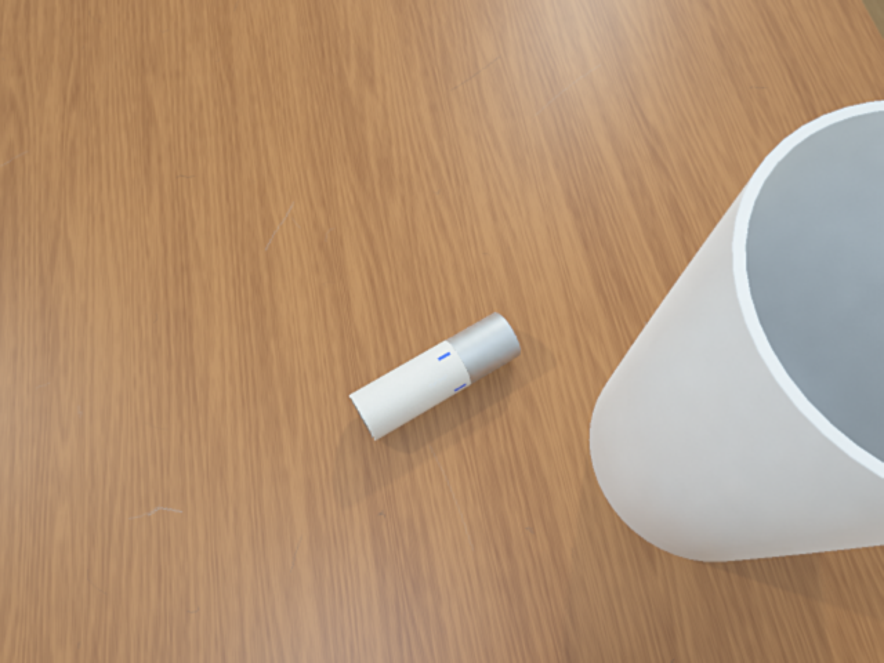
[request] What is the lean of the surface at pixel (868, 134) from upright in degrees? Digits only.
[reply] 0
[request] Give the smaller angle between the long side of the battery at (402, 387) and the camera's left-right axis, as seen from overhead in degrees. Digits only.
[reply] 31
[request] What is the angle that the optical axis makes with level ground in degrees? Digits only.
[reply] 68
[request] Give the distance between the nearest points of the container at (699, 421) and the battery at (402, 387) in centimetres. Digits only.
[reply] 3.7
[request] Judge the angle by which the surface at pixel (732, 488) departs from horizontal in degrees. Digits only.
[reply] 89
